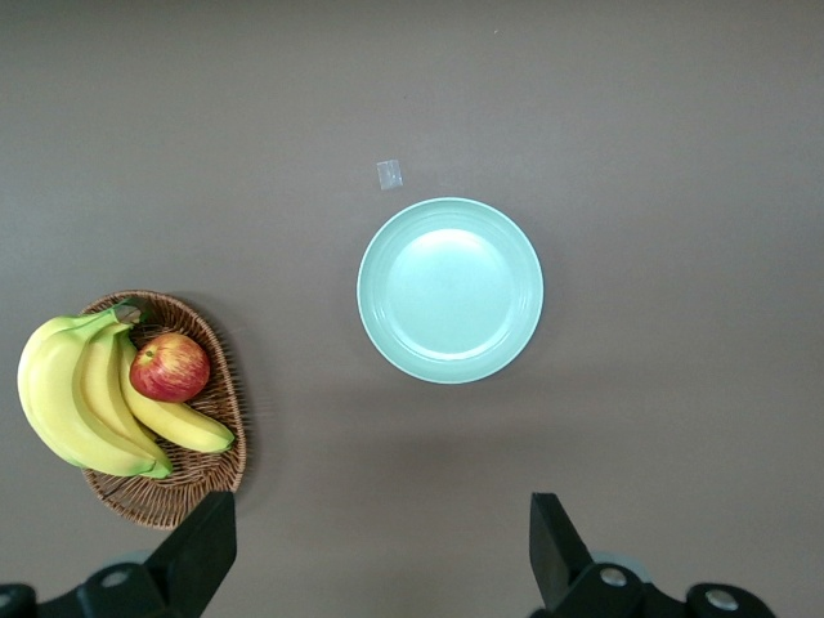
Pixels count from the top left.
With respect to the fingers, the mint-green plate @ 451,282 is located on the right.
In camera coordinates, the mint-green plate @ 451,282 has a depth of 546mm.
